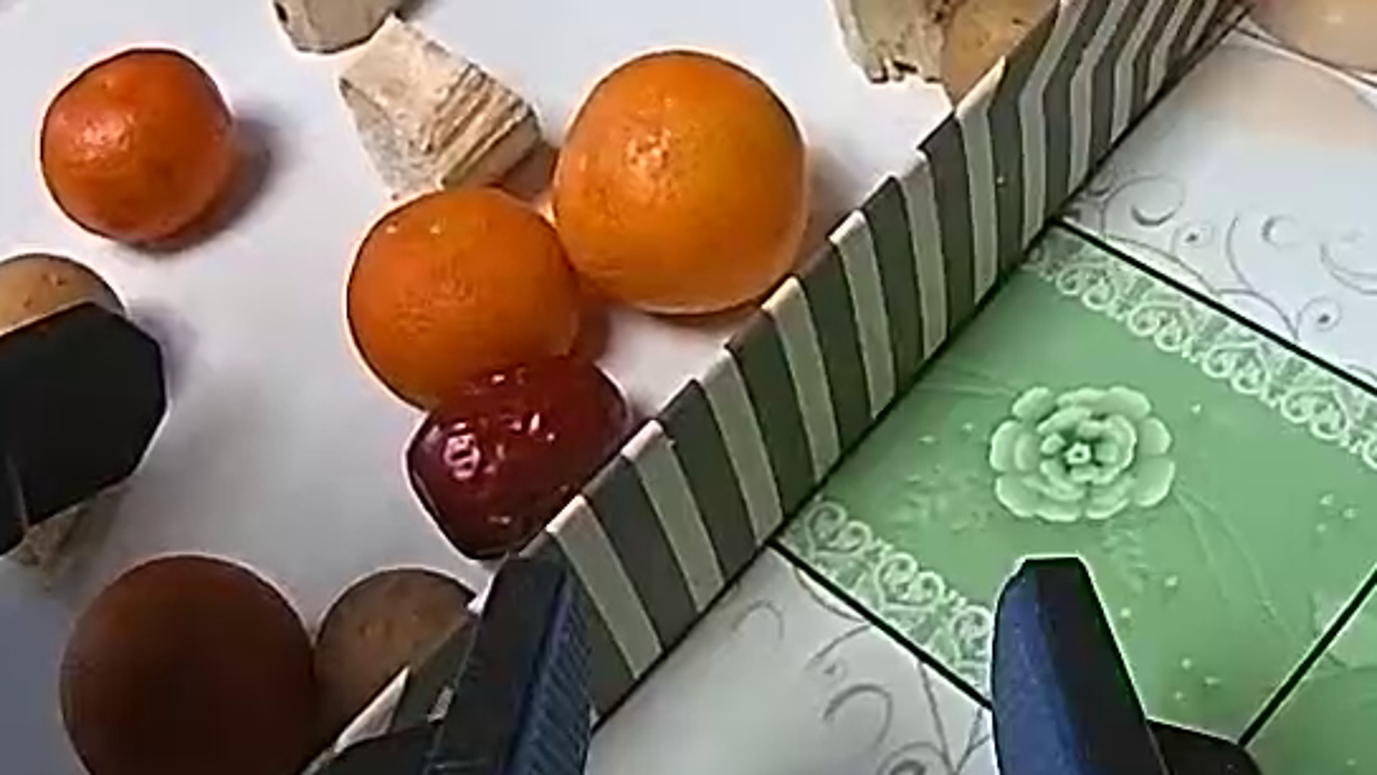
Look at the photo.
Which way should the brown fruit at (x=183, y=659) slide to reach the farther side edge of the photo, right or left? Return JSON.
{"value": "right"}
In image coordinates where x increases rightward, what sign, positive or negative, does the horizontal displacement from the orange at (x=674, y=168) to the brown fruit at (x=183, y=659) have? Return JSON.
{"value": "negative"}
